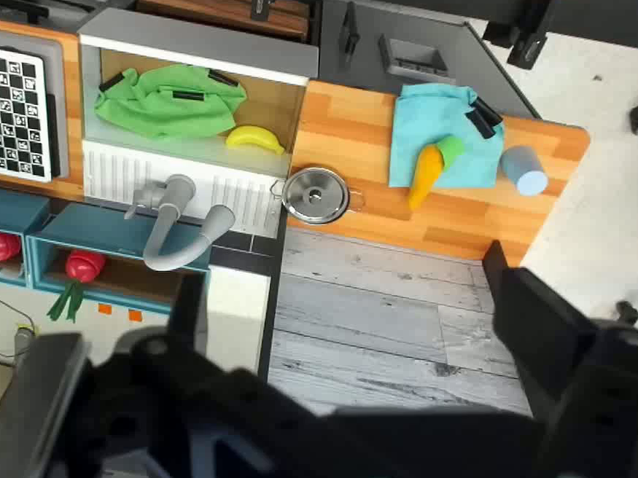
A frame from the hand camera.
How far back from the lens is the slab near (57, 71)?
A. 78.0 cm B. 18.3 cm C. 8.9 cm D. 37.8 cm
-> A.
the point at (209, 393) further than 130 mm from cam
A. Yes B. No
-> B.
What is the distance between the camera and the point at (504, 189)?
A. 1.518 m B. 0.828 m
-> B.
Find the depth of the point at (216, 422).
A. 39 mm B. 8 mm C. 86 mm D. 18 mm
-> C.
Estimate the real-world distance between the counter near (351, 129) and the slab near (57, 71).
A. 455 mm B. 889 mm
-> A.
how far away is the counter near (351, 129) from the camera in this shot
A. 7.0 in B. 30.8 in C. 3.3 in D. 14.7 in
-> B.
